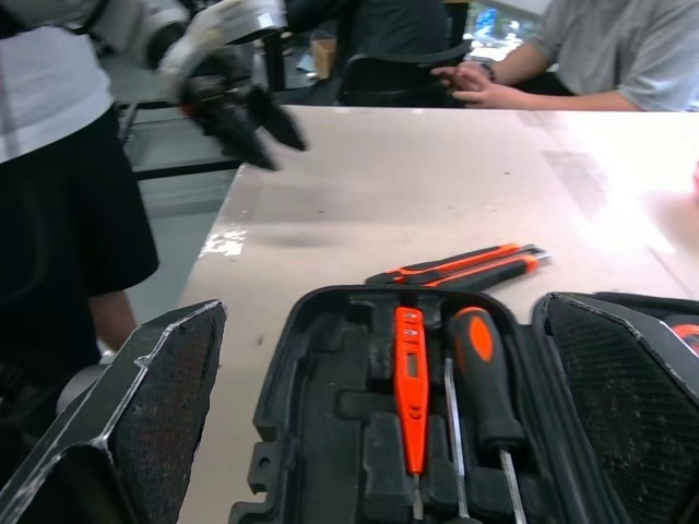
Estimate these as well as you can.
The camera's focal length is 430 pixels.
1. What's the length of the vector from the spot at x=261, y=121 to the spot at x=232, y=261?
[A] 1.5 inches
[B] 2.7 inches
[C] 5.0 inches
C
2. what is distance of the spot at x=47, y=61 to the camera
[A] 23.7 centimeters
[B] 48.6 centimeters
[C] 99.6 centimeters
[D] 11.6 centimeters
B
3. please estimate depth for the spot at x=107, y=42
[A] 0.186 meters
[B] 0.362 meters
B
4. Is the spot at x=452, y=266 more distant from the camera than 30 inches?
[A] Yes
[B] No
B
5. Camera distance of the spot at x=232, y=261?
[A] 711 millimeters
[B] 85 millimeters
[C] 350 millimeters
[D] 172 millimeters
C
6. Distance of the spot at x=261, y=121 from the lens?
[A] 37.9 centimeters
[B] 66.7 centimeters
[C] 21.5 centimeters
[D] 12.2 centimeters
A
